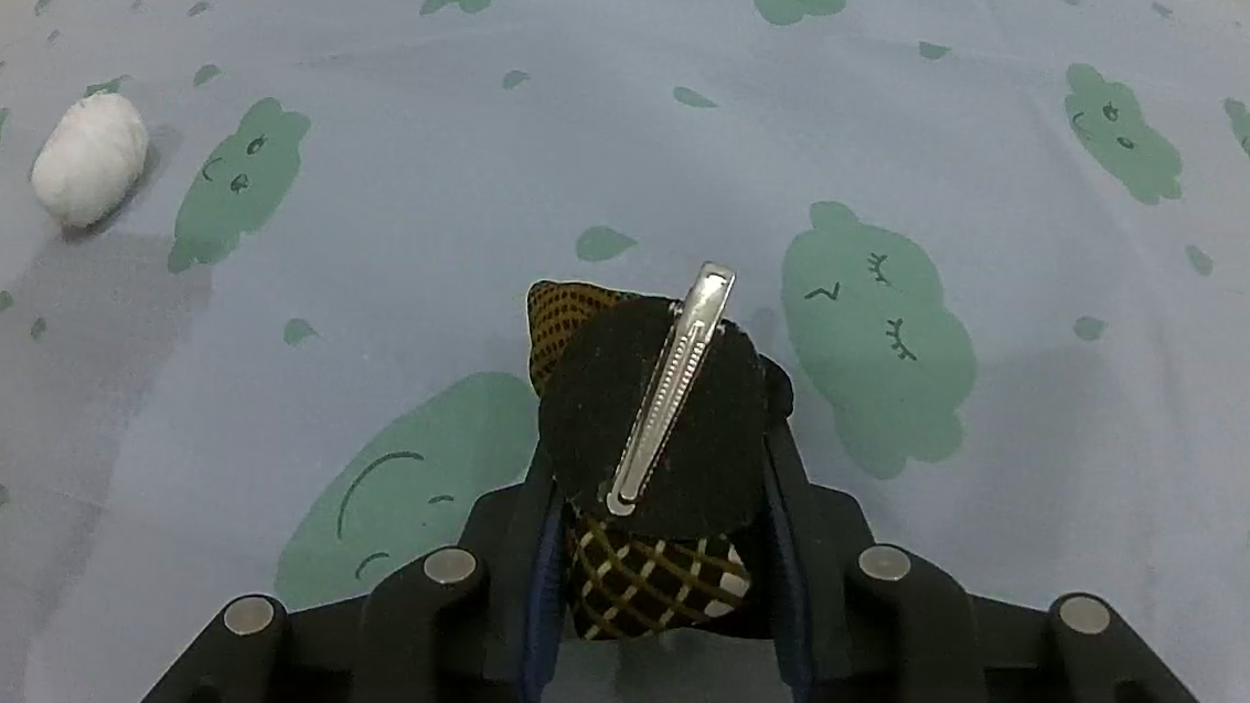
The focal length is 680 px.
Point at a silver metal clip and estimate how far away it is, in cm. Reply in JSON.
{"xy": [676, 392], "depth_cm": 9.8}
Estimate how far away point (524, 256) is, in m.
0.152
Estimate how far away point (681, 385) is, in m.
0.098
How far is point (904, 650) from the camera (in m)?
0.062
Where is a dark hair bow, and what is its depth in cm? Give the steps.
Pixel: (660, 453)
Edges: (550, 463), (760, 443)
Size in pixels = √((760 - 550)² + (463 - 443)²) = 211 px
Actual size ≈ 3.1 cm
Distance = focal length · actual size / size in pixels = 680 · 3.1 / 211 = 10.0 cm
